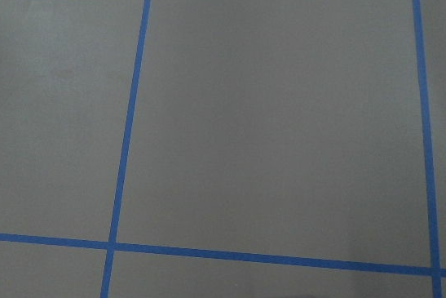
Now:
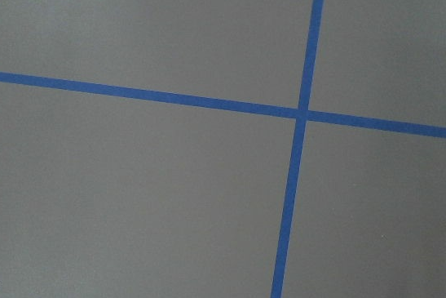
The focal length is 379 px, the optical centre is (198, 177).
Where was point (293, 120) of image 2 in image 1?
[105, 250]
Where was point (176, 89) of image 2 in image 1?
[25, 232]
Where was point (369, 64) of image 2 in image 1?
[157, 207]
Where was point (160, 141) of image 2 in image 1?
[11, 271]
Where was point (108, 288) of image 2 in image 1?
out of view
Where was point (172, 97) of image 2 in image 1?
[22, 238]
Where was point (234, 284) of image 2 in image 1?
out of view
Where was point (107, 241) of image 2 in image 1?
out of view
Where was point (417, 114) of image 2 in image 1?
[191, 241]
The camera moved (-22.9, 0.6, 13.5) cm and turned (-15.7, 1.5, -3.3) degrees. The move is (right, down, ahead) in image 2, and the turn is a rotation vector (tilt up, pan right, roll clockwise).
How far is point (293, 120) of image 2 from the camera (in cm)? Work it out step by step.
In image 1: (105, 250)
Lens distortion: small
Without the rotation = (105, 250) rotated by (15.7, -1.5, 3.3) degrees = (95, 140)
Disparity in x = 95 − 293 = -198 px
Pixels from centre = 95 − 198 = -103 px
Depth = (focal length × move right − pixels from centre × move ahead) ÷ disparity = (379 × (-22.9) − (-103) × 13.5) ÷ (-198) = (-8679.1 − (-1390.5)) ÷ (-198) = -7288.6 ÷ (-198) = 36.8 cm
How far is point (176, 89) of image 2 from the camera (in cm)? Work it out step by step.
In image 1: (25, 232)
Lens distortion: small
Without the rotation = (25, 232) rotated by (15.7, -1.5, 3.3) degrees = (13, 117)
Disparity in x = 13 − 176 = -163 px
Pixels from centre = 13 − 198 = -185 px
Depth = (focal length × move right − pixels from centre × move ahead) ÷ disparity = (379 × (-22.9) − (-185) × 13.5) ÷ (-163) = (-8679.1 − (-2497.5)) ÷ (-163) = -6181.6 ÷ (-163) = 37.9 cm
